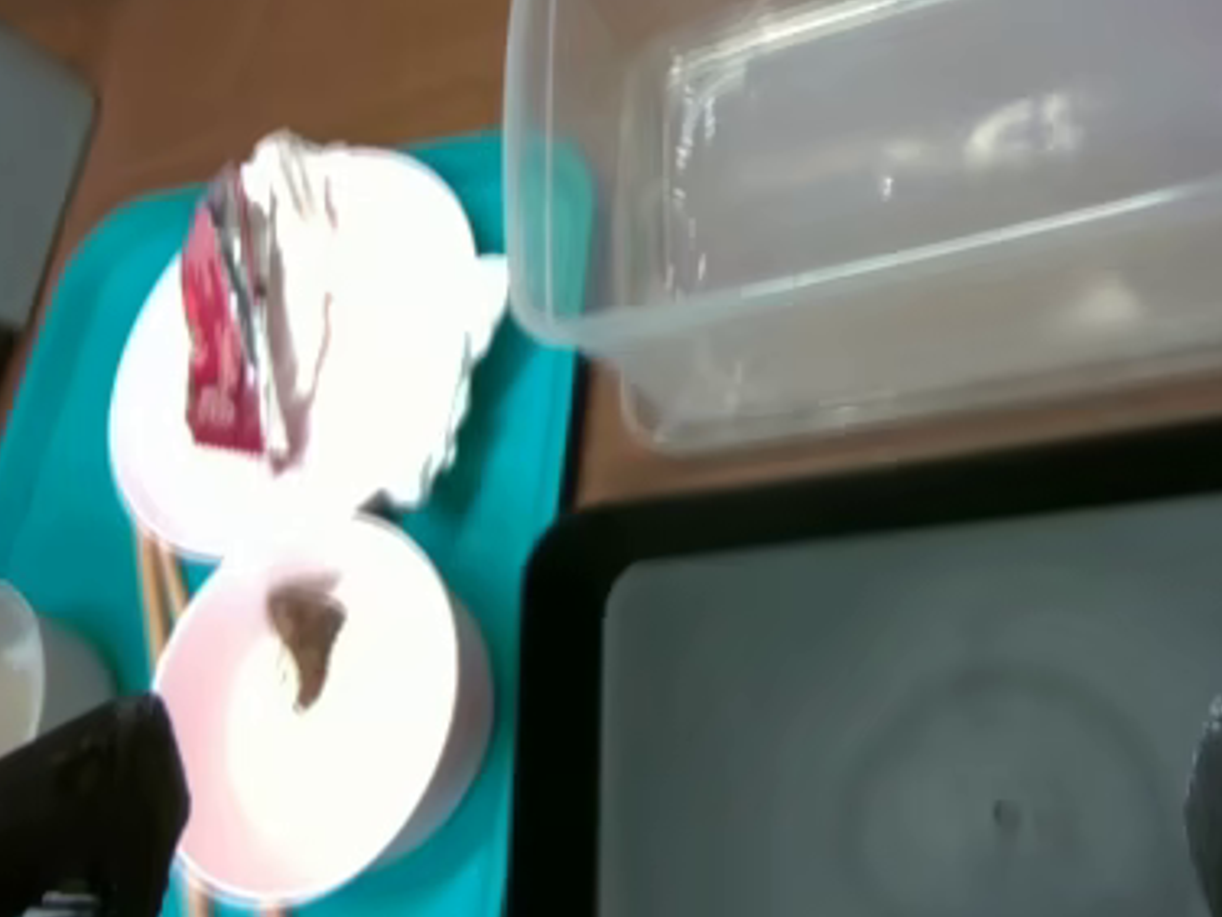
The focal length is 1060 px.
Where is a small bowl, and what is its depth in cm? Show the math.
Position in the image: (333, 782)
Opposite edges: (284, 538), (358, 874)
Size in pixels = √((358 - 284)² + (874 - 538)²) = 344 px
Physical size ≈ 11.3 cm
Depth = focal length × physical size / size in pixels = 1060 × 11.3 / 344 = 34.8 cm
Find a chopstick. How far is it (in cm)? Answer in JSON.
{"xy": [157, 570], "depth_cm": 43.8}
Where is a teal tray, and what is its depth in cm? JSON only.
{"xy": [50, 538], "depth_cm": 47.9}
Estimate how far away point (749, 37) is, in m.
0.428
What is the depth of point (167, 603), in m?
0.430
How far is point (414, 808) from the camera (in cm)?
30.7
